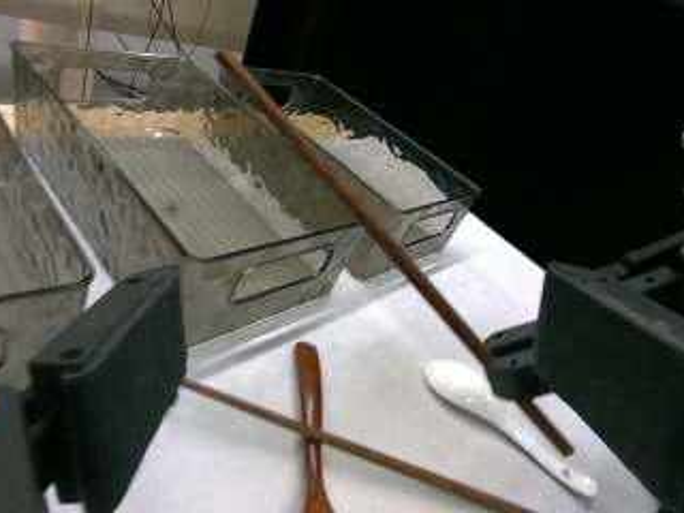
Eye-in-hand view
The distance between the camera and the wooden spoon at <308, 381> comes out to 28.3 centimetres.
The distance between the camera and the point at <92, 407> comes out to 6.2 centimetres.
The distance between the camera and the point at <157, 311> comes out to 8.4 centimetres.
